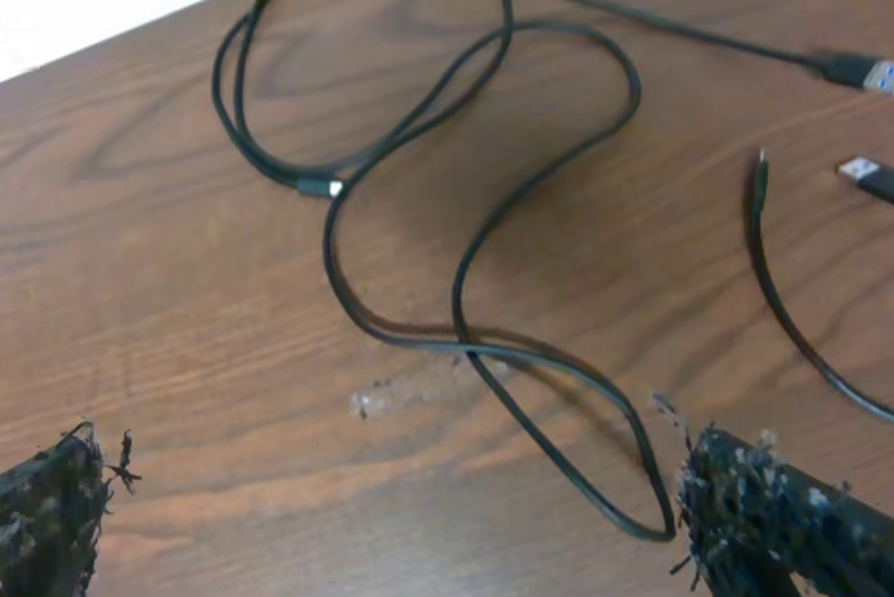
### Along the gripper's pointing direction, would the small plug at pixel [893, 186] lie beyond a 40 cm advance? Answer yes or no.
no

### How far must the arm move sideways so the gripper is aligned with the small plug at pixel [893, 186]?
right by 23.3 cm

